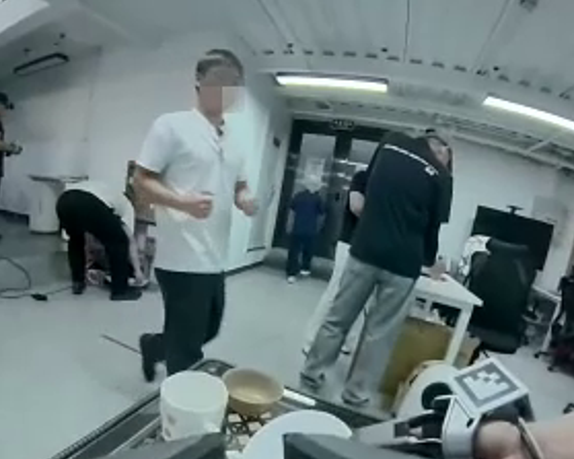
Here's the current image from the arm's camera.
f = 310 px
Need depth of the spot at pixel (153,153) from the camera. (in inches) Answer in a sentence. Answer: Seen from the camera, the spot at pixel (153,153) lies at a depth of 41.4 in.
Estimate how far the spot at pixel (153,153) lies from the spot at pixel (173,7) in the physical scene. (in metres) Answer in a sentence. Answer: The spot at pixel (173,7) and the spot at pixel (153,153) sit about 2.627 m from each other.
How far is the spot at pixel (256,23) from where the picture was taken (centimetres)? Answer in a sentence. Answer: Seen from the camera, the spot at pixel (256,23) lies at a depth of 298.4 cm.
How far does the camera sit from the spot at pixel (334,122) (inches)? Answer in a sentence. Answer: The spot at pixel (334,122) appears at a camera distance of 208.3 in.
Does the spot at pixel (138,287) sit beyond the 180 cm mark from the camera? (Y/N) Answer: Y.
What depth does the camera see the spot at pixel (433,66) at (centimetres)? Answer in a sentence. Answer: Measured from the camera, the spot at pixel (433,66) is 319.5 cm away.
